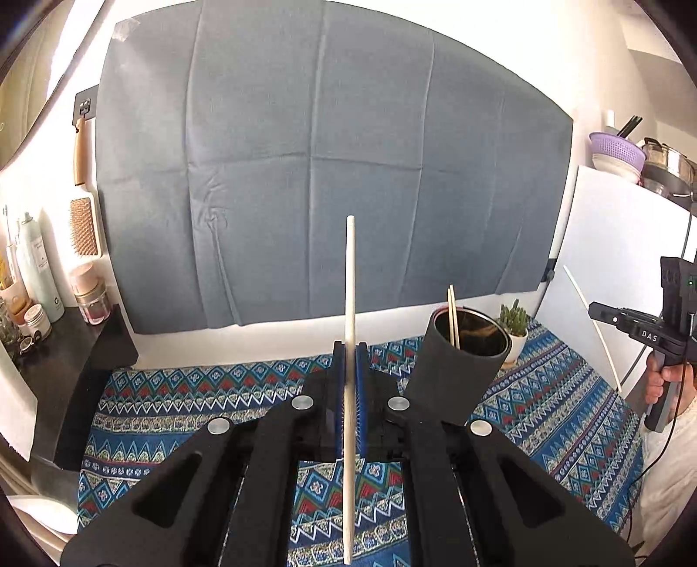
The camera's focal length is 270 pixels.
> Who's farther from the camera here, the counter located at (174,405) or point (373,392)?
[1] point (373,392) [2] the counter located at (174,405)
2
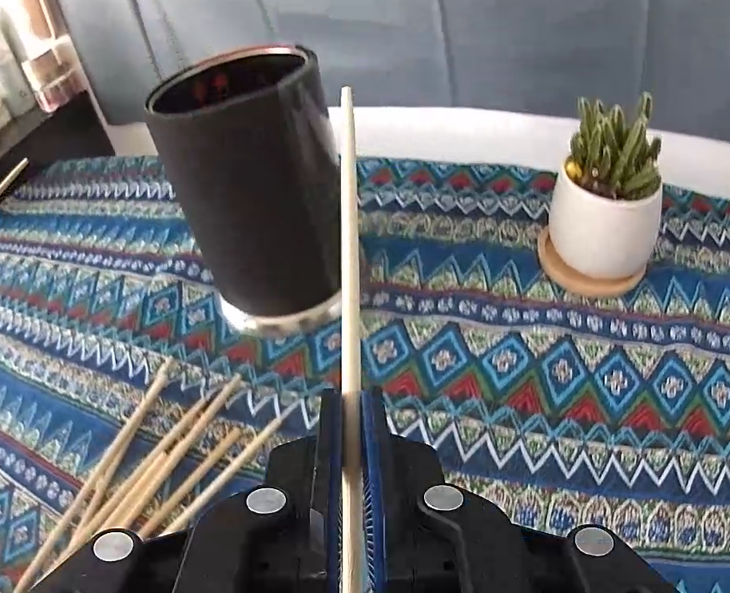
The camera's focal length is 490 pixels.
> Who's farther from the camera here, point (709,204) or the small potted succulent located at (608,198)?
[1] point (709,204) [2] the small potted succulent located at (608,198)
1
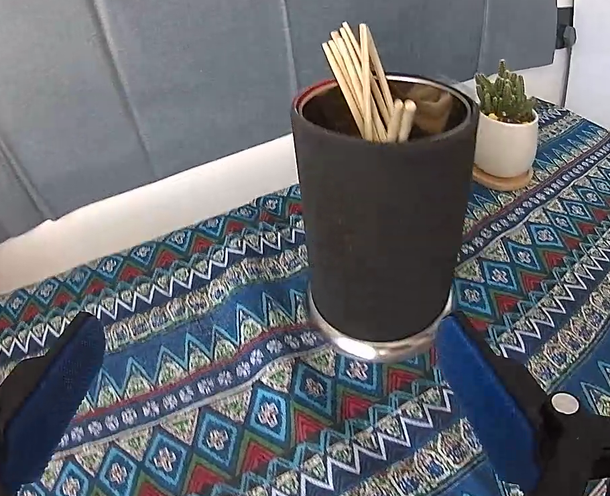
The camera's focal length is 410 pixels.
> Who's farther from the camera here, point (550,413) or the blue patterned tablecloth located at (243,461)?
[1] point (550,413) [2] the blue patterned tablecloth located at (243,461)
2
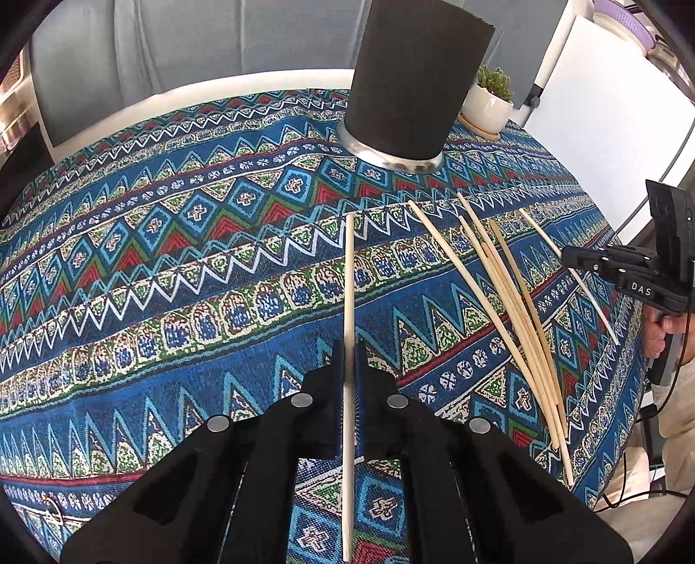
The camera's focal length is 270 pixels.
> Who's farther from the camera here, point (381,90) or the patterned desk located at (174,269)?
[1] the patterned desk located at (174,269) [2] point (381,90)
2
